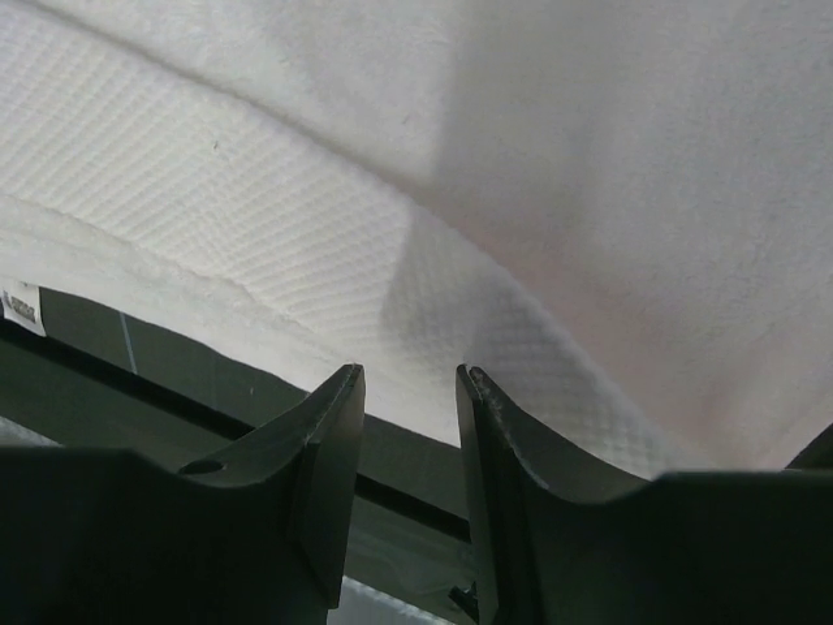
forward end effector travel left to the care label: 106 millimetres
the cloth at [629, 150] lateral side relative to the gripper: right
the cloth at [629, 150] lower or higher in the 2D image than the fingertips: higher
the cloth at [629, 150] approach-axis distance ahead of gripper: 30 millimetres
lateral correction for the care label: left
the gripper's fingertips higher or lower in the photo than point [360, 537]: higher
